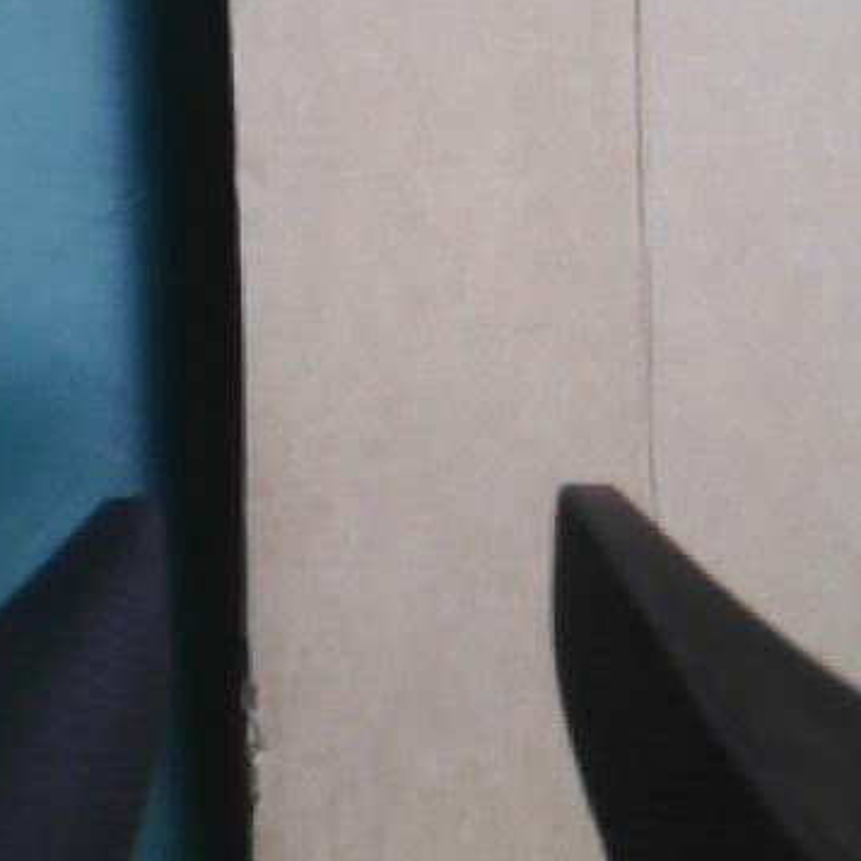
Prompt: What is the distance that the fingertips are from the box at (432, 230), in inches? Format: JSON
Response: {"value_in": 2.7}

